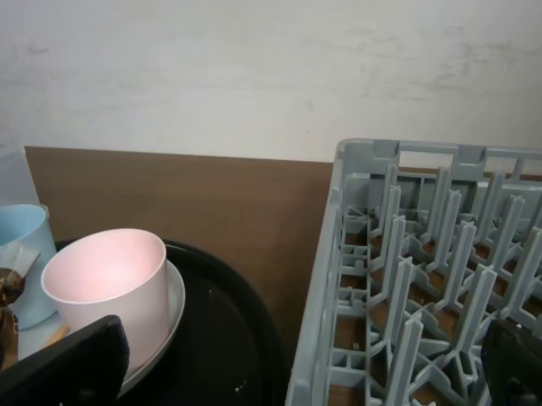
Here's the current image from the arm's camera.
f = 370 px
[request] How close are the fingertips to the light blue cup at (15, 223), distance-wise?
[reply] 31.7 centimetres
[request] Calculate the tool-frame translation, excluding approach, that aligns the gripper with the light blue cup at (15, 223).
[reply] 23.9 centimetres to the left, then 7.1 centimetres down
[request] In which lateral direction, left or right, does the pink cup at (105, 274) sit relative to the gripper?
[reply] left
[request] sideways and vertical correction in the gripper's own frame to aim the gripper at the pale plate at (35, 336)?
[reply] 21.6 centimetres to the left, then 15.1 centimetres down
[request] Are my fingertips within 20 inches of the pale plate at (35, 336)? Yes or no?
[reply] yes
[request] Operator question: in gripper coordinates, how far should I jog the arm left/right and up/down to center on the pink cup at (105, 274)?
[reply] 14.7 centimetres to the left, then 9.3 centimetres down
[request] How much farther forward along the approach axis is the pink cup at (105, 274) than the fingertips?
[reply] 15.5 centimetres
